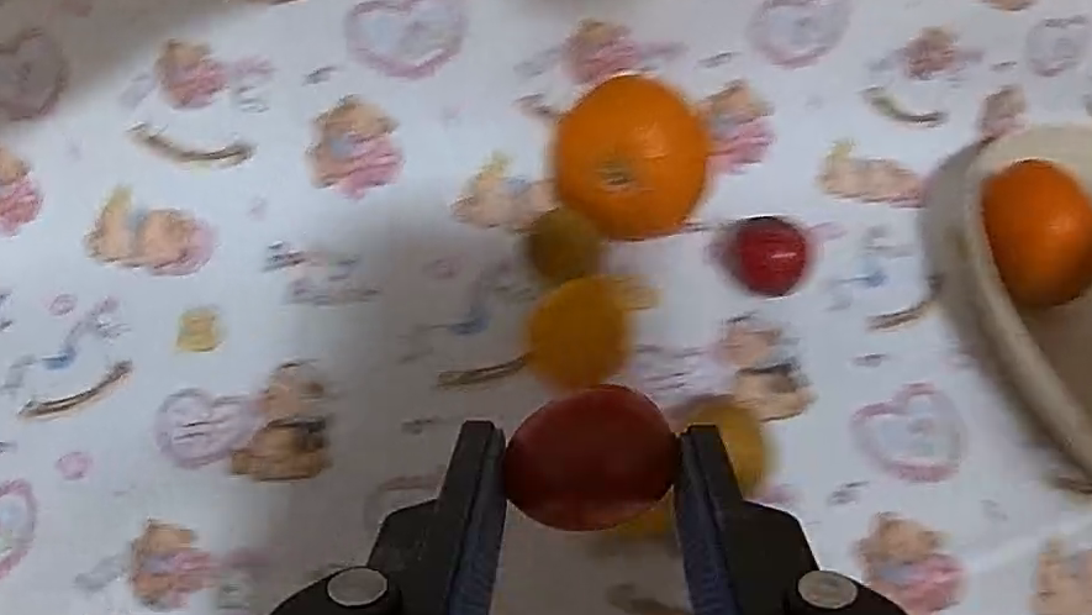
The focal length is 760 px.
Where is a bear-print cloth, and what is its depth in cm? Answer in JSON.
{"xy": [128, 285], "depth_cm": 21.7}
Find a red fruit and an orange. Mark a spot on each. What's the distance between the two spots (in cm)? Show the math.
Red fruit: pixel (587, 458), depth ≈ 11.2 cm
Orange: pixel (629, 152), depth ≈ 21.9 cm
Gap across the image ≈ 6.2 cm
Depth gap = 21.9 − 11.2 = 10.7 cm
Distance = √(gap across the image² + depth gap²) = √(6.2² + 10.7²) = 12.4 cm
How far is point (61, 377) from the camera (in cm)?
18.9
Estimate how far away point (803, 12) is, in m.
0.243
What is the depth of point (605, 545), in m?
0.173
